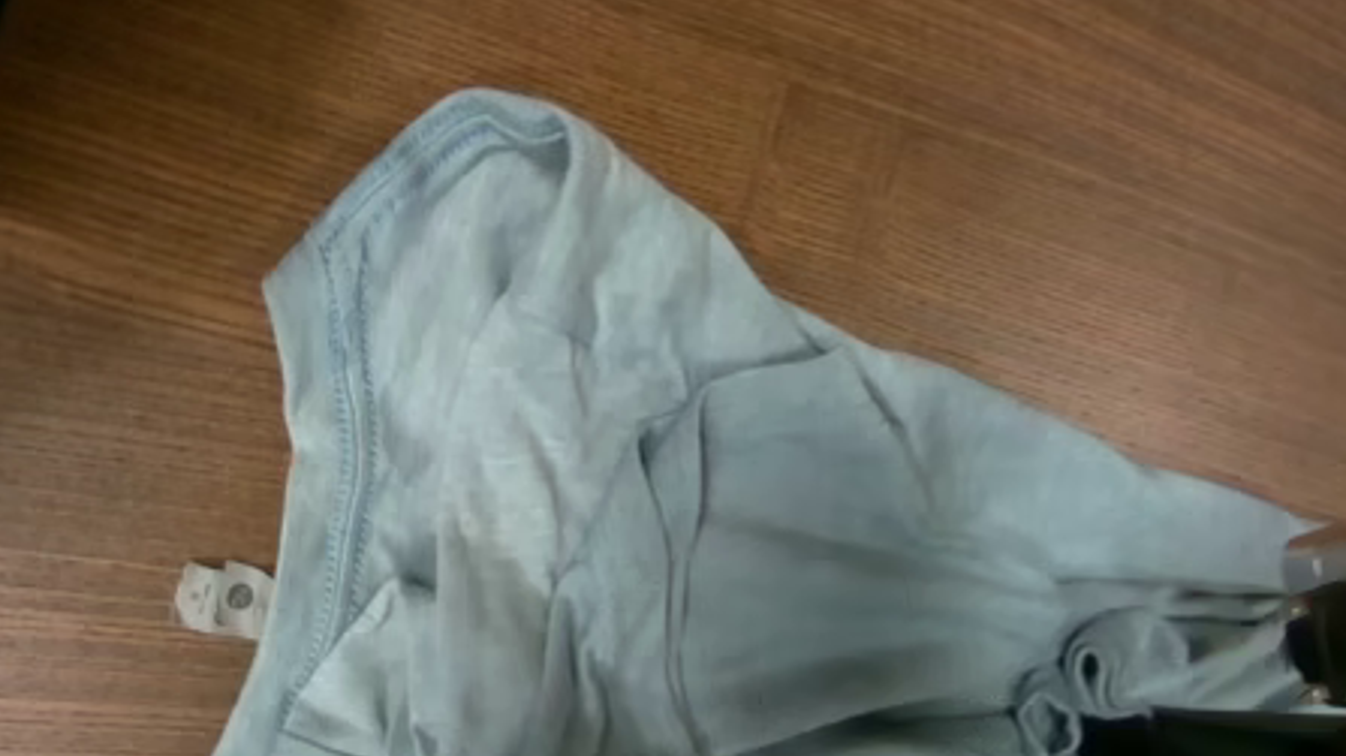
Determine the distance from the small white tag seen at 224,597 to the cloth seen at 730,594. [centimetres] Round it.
~13 centimetres

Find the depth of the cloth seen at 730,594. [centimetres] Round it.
I'd say 28 centimetres.

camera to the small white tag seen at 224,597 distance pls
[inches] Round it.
Estimated at 9 inches.

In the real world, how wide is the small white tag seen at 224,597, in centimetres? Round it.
About 2 centimetres across.

